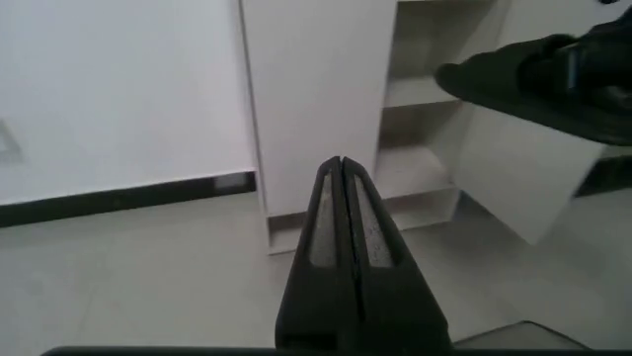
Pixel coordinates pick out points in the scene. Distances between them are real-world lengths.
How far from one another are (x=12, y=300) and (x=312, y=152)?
0.61 metres

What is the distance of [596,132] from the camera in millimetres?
226

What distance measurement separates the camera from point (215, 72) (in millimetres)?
618

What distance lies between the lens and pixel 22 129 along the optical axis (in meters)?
0.59

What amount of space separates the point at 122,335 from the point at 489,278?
68.6cm

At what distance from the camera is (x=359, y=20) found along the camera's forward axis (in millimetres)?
415

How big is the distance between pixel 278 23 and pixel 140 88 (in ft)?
1.17

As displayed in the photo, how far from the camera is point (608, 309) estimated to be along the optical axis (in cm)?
59.4

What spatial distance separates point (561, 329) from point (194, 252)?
2.334 ft

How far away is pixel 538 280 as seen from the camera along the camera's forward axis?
633 mm

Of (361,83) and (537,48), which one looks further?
(361,83)

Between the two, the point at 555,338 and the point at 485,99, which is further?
the point at 555,338

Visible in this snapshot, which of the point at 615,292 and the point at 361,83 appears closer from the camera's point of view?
the point at 361,83

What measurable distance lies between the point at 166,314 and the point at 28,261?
32.6cm

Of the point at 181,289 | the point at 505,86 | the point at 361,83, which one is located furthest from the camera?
the point at 181,289

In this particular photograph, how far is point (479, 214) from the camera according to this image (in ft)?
2.51

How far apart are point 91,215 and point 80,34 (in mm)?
387

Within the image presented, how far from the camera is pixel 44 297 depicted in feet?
1.89

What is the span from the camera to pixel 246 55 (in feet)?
1.32

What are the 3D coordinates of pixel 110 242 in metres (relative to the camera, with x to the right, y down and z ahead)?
(-0.428, 0.127, 0.663)

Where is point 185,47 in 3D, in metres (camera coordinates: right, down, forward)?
(-0.236, -0.246, 0.580)

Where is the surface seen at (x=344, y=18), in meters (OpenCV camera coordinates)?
(0.039, -0.211, 0.408)

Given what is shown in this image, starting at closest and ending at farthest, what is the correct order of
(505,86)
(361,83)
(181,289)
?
(505,86)
(361,83)
(181,289)
